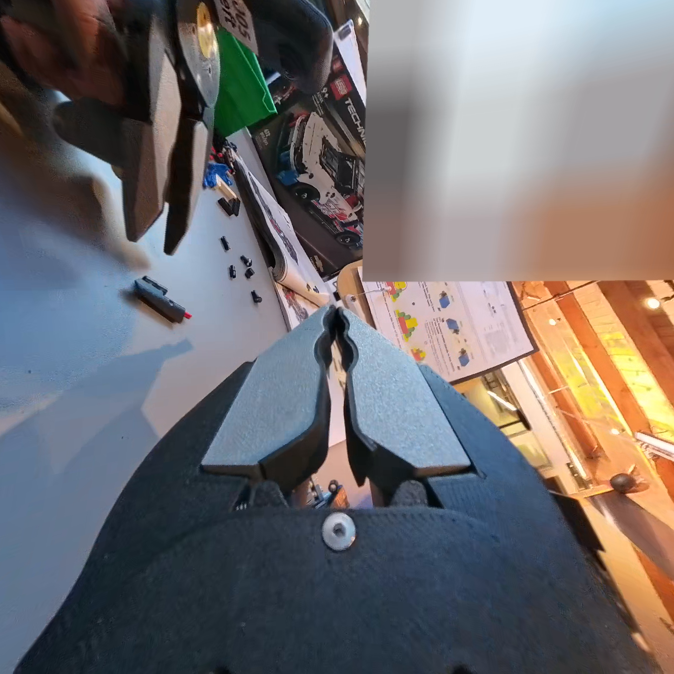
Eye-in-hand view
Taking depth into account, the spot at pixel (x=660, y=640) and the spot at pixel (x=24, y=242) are 867.9 cm apart.
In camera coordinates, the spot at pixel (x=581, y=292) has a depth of 456.5 cm.
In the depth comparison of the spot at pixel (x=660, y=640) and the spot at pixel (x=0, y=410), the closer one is the spot at pixel (x=0, y=410).
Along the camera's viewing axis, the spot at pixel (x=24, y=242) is 14.2 cm out.
